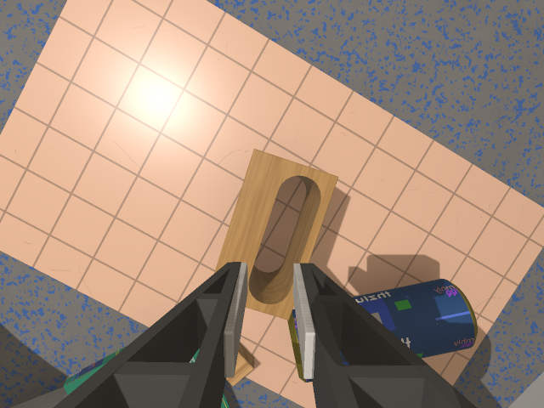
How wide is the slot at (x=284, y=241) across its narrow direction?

0.028 m

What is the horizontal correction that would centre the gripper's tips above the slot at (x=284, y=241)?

0.013 m

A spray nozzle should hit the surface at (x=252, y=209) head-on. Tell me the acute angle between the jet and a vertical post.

0°

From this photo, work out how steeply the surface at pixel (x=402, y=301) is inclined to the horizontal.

64°

